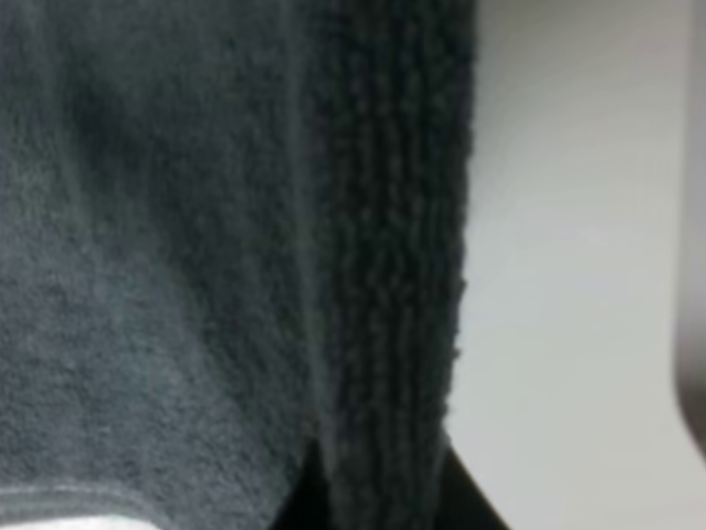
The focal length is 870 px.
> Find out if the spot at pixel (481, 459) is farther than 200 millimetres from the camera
yep
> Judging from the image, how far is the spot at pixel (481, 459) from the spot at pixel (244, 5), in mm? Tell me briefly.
About 146 millimetres, straight-line.
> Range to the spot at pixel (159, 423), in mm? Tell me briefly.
About 223 millimetres from the camera.
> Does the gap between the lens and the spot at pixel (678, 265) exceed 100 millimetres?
yep
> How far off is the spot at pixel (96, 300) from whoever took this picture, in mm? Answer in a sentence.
It's roughly 215 millimetres from the lens.
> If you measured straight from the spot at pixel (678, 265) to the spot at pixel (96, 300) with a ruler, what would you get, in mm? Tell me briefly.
Estimated: 162 millimetres.
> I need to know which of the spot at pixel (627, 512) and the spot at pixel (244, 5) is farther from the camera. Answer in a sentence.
I think the spot at pixel (627, 512).
